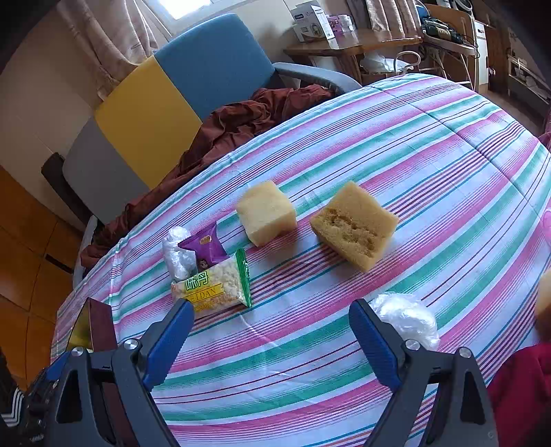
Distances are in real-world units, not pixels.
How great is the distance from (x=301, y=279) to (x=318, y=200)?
0.317ft

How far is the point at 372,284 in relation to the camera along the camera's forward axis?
170mm

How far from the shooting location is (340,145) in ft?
0.886

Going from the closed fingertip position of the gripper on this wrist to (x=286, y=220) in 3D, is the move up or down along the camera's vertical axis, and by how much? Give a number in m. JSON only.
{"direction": "up", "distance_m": 0.057}

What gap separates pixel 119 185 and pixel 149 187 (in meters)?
0.160

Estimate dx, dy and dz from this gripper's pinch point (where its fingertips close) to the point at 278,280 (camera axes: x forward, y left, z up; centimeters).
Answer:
(8.3, -0.6, -0.4)

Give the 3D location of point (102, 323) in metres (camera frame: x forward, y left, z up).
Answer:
(0.262, 0.296, -0.147)

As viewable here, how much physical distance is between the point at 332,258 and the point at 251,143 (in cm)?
27.7

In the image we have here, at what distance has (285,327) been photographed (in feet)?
0.604

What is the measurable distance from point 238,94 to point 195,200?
0.622 metres

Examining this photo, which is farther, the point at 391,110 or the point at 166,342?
the point at 391,110

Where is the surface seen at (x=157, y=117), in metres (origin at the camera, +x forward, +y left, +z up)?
(0.664, 0.459, 0.498)

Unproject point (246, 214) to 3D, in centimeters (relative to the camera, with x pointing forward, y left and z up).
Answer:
(22.9, 2.7, 2.8)

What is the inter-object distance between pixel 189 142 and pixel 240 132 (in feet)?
1.360

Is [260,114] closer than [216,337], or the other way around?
[216,337]

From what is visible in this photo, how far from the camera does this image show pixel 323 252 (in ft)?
0.680

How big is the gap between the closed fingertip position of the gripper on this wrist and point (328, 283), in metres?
0.079

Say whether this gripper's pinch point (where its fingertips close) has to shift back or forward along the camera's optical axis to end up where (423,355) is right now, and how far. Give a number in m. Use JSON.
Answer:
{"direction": "back", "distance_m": 0.071}

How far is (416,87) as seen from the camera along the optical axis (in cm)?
27.2

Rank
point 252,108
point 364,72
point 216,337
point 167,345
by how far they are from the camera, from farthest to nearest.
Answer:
point 364,72 > point 252,108 > point 216,337 > point 167,345

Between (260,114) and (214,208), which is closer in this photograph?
(214,208)

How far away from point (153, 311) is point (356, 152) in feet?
1.197

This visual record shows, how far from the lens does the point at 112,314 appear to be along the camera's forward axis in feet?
1.017

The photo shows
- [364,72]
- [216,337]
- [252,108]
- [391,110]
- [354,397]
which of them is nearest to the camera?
[354,397]

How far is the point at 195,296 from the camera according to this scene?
0.215 metres

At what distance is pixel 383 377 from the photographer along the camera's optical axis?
64mm

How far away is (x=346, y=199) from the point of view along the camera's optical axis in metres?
0.183
